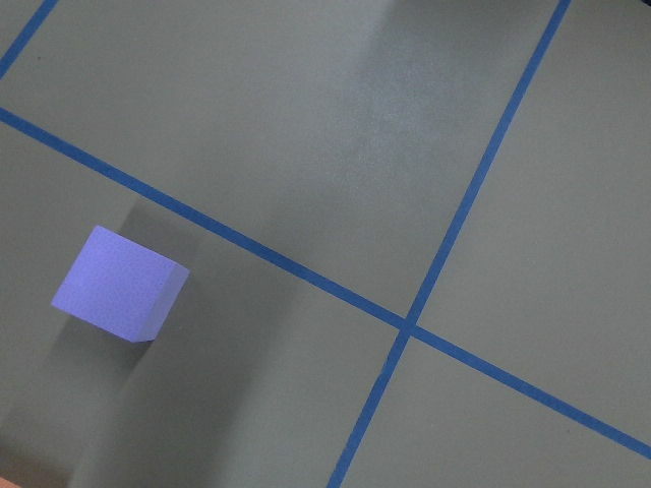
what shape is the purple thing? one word cube
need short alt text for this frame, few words Purple block on grey surface with blue lines
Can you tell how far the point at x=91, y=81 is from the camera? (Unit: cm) roughly 39.6 centimeters
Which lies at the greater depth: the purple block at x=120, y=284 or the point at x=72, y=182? the point at x=72, y=182
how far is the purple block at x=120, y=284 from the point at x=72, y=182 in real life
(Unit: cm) roughly 12.1 centimeters
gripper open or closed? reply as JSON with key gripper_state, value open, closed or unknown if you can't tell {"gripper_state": "unknown"}
